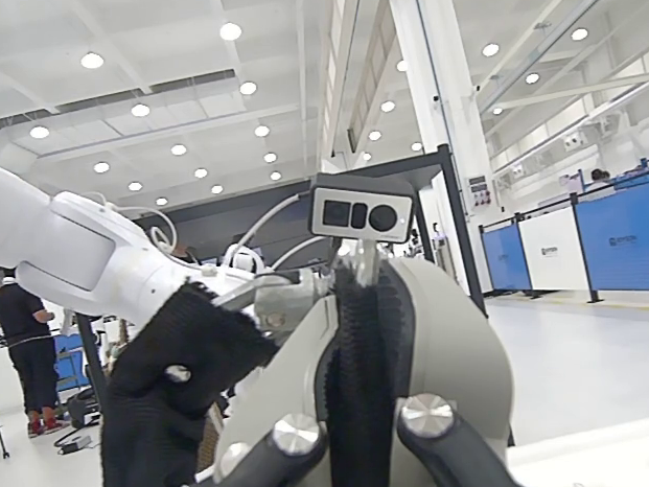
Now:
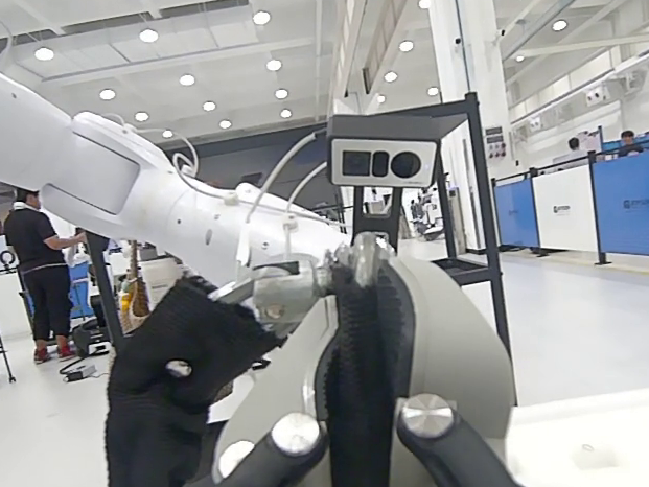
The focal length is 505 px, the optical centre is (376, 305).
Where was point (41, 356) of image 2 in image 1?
[34, 430]
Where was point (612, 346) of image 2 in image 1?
[612, 383]
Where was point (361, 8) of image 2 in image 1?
[342, 74]
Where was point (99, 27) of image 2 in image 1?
[92, 105]
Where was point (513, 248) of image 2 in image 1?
[506, 291]
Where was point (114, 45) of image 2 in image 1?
[107, 121]
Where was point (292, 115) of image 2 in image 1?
[281, 177]
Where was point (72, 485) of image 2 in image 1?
out of view
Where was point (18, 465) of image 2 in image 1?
out of view
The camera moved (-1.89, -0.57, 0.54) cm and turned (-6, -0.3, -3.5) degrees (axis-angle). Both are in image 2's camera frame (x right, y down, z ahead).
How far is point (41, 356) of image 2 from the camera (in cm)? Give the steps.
Match in image 1: (34, 430)
Lens distortion: small
Without the rotation = (34, 430) rotated by (6, 0.3, 3.5) degrees = (39, 354)
Shift in x = 39 − 41 = -2 px, too small to triangulate
Estimated depth ≈ 431.2 cm
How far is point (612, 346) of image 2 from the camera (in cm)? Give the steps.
Match in image 1: (612, 383)
Lens distortion: small
Without the rotation = (612, 383) rotated by (6, 0.3, 3.5) degrees = (609, 344)
Shift in x = 609 − 612 = -3 px, too small to triangulate
Estimated depth ≈ 256.3 cm
